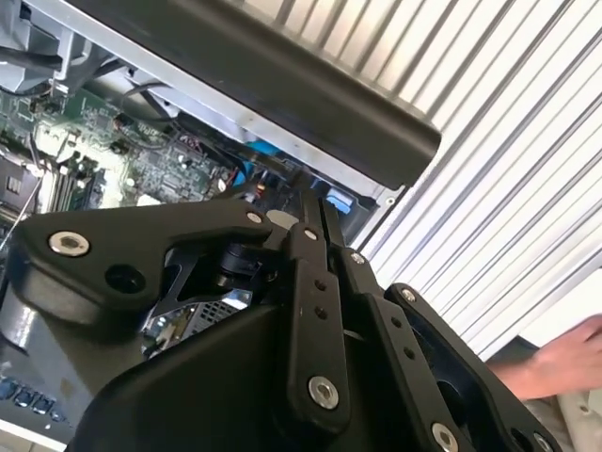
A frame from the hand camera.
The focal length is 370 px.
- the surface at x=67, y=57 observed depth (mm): 200
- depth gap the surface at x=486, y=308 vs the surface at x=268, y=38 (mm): 261
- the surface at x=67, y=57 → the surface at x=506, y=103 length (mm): 339
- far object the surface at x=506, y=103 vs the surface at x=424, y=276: surface at x=424, y=276
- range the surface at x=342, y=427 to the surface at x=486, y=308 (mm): 446
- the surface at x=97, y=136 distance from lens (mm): 375
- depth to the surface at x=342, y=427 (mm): 61
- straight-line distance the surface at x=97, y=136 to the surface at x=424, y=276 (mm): 387
